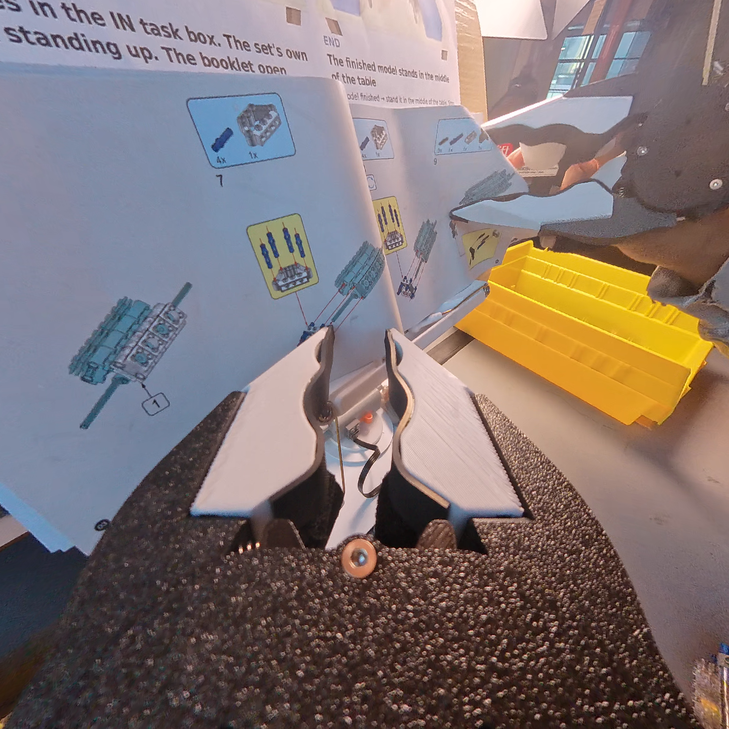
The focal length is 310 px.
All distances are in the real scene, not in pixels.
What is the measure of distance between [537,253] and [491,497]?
60.2 centimetres

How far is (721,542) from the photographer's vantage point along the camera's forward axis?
0.27 metres

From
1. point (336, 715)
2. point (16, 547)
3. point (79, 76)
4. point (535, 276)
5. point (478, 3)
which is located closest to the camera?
point (336, 715)

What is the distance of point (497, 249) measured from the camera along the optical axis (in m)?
0.28

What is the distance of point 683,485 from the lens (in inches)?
12.33

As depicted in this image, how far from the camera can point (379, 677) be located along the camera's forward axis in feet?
0.13

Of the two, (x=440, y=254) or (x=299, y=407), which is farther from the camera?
(x=440, y=254)

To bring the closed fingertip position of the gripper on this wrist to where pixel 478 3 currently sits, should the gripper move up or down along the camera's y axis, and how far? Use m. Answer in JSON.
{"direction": "up", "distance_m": 0.466}

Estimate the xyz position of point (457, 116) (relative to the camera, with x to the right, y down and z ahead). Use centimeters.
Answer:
(6.3, -16.8, 20.7)

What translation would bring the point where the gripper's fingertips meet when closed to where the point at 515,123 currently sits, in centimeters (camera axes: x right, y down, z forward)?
(10.6, -15.4, 6.1)

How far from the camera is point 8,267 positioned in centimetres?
8.1

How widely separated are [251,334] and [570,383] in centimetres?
41.2

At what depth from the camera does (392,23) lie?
0.569 ft

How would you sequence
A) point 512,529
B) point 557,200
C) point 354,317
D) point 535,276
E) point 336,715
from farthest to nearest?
1. point 535,276
2. point 557,200
3. point 354,317
4. point 512,529
5. point 336,715

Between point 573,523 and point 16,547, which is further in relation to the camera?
point 16,547

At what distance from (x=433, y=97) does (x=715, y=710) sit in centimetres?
42.4

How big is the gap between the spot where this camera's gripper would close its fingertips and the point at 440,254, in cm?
10.9

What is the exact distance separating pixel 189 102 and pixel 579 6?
558 millimetres

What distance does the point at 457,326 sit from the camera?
504 mm

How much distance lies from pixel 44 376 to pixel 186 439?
5.2 cm

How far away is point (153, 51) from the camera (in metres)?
0.10

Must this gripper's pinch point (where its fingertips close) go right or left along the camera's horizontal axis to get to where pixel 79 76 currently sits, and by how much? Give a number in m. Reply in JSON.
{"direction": "left", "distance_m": 0.079}

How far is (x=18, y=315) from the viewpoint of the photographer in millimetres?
84

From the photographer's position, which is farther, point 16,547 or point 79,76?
point 16,547

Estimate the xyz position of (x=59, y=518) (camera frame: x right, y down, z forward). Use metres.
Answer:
(-0.097, 0.049, 0.097)

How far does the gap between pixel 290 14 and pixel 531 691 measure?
215mm

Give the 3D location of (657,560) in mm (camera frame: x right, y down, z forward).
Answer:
(248, 166, 259)
